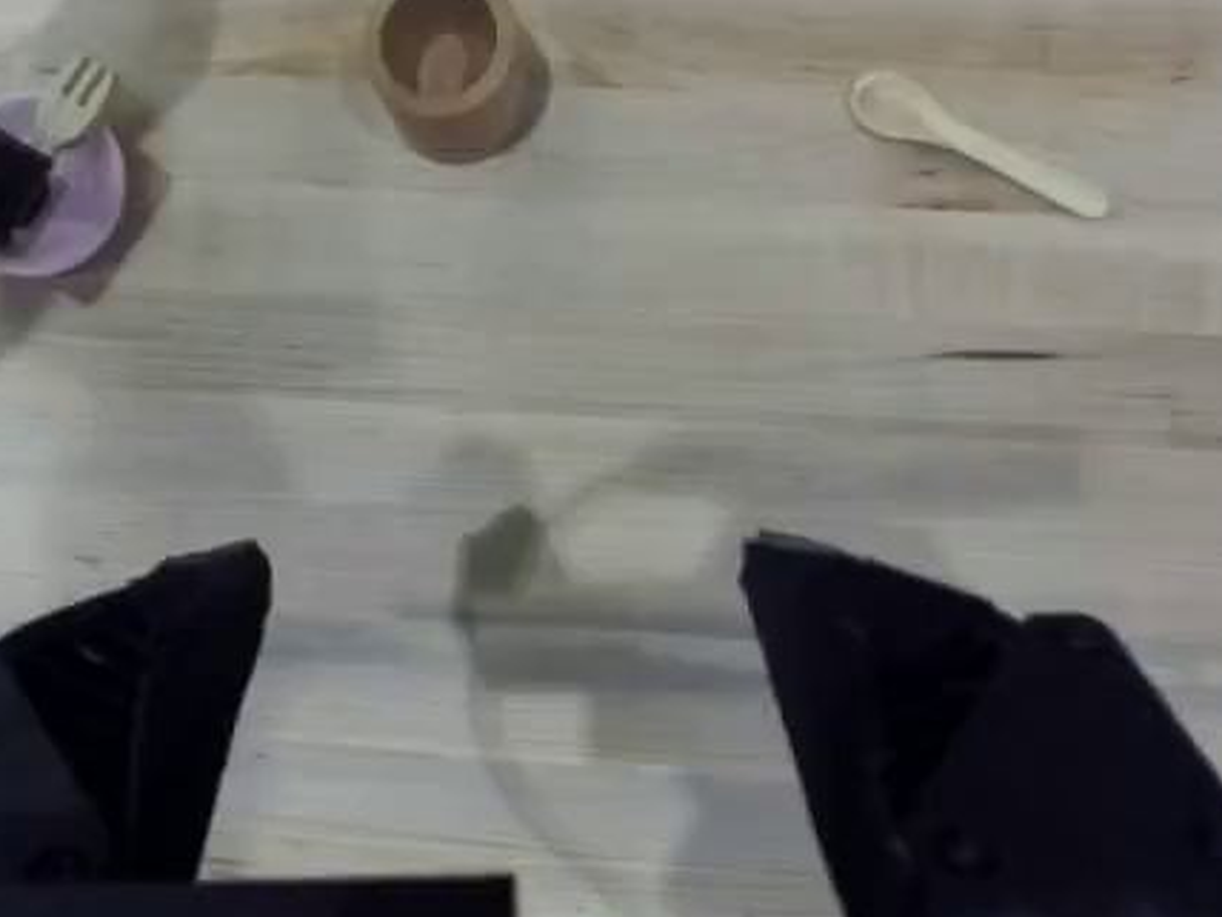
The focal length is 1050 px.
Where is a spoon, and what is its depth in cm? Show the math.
Pixel: (977, 144)
Endpoints: (850, 87), (1106, 214)
Size in the image = √((1106 − 850)² + (214 − 87)²) = 286 px
Actual size ≈ 11.3 cm
Distance from the camera = focal length × actual size ÷ size in the image = 1050 × 11.3 ÷ 286 = 41.5 cm
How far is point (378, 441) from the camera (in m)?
0.44
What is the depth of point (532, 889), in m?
0.43
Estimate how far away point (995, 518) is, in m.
0.42
